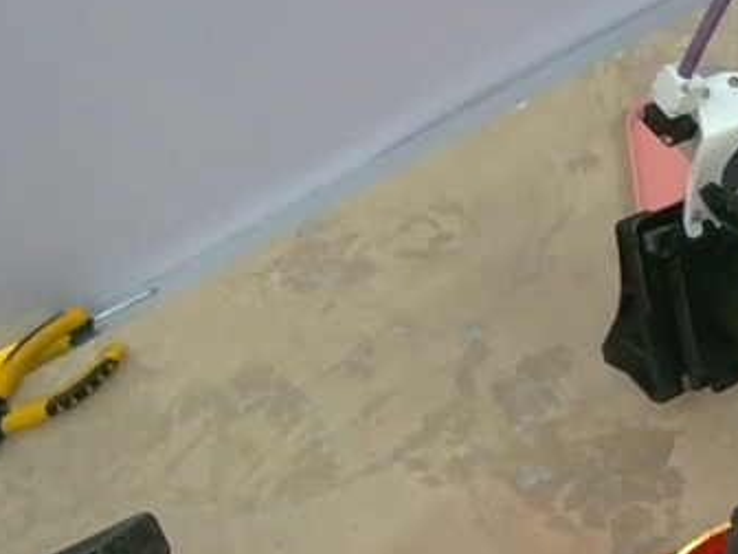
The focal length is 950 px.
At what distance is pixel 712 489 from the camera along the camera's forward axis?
52.9 cm

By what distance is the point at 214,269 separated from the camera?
0.658 m

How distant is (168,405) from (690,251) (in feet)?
1.104

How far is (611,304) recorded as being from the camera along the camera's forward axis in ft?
1.986

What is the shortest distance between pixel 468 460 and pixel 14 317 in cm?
30.4

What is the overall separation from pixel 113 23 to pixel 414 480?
0.300 meters

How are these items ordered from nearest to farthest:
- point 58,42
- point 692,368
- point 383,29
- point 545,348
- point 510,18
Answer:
point 692,368 → point 58,42 → point 545,348 → point 383,29 → point 510,18

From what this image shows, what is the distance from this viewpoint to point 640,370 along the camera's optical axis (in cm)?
50.8

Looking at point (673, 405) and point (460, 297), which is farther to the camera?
point (460, 297)

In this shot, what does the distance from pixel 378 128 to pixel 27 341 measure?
0.274 metres

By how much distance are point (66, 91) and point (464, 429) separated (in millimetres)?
292

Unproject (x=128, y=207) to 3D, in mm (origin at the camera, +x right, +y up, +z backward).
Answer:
(-147, 41, -628)

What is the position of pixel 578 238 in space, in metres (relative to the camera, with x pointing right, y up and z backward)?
(0.144, 0.026, -0.635)

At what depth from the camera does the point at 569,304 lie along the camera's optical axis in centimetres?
60.9

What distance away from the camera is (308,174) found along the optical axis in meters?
0.688

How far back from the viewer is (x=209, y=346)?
626 millimetres

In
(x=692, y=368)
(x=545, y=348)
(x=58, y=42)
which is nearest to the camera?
(x=692, y=368)

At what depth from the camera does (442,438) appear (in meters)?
0.570

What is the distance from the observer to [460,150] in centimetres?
68.7

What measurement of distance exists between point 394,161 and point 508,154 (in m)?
0.081

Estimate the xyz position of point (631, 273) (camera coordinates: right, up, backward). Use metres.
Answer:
(0.134, 0.002, -0.471)

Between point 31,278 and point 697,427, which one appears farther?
point 31,278

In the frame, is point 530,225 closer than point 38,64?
No
